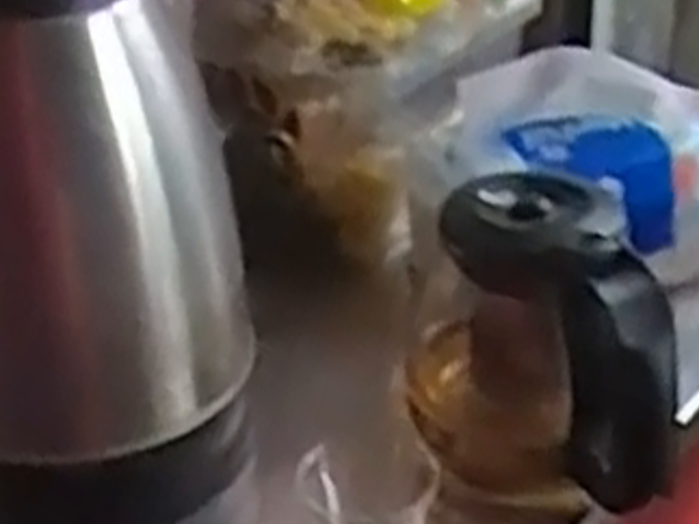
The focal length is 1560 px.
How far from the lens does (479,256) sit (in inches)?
26.51

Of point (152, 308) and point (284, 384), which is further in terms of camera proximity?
point (284, 384)

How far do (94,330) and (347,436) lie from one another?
0.147 metres

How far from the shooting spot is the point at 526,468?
0.683m

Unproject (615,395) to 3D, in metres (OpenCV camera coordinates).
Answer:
(0.110, 0.055, 0.643)

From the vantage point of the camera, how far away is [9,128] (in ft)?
2.018

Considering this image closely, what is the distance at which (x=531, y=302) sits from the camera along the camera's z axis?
659mm

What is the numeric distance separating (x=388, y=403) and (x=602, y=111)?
238 mm

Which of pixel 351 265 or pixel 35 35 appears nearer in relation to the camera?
pixel 35 35

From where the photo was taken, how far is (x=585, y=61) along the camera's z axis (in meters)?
0.867

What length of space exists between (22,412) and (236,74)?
287 mm

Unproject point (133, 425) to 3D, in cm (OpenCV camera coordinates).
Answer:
(-9.2, 7.0, 66.5)

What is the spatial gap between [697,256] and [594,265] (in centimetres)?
26.2

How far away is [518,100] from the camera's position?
86.9 centimetres

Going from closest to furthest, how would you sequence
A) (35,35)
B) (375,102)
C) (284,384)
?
(35,35) → (284,384) → (375,102)

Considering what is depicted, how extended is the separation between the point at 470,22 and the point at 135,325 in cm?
30.1

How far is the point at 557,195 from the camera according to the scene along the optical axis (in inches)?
27.92

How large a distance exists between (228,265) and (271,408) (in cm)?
12.3

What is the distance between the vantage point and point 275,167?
2.877 feet

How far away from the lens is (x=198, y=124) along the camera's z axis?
643mm

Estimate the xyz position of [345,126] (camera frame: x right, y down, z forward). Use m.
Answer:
(-0.002, -0.078, 0.894)

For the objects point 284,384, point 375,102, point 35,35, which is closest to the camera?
point 35,35

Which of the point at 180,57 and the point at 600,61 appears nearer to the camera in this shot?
the point at 180,57
